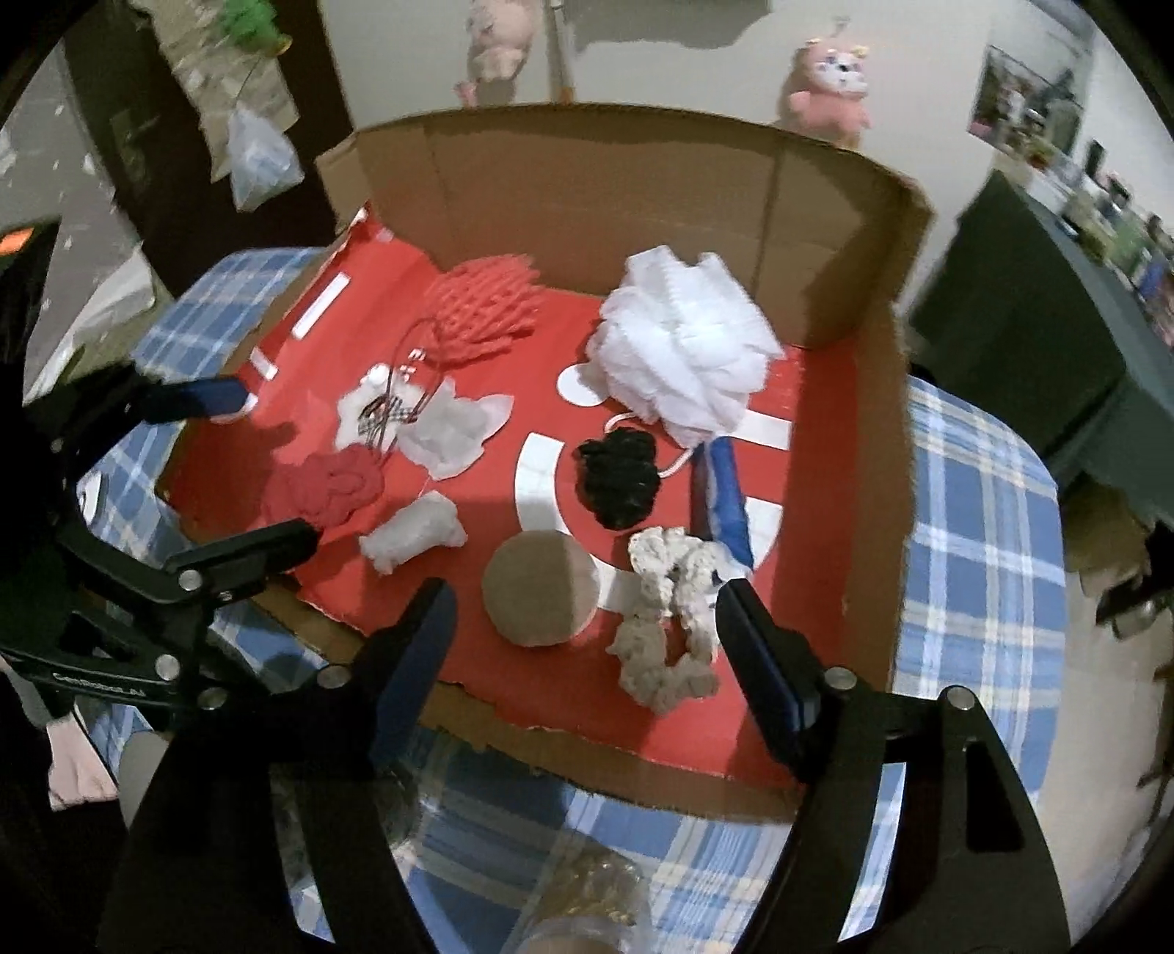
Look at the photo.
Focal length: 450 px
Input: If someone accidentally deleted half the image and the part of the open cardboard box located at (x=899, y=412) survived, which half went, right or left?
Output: Left
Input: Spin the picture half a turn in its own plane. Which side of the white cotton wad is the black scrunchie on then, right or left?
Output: Left
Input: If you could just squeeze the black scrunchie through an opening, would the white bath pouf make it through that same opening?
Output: No
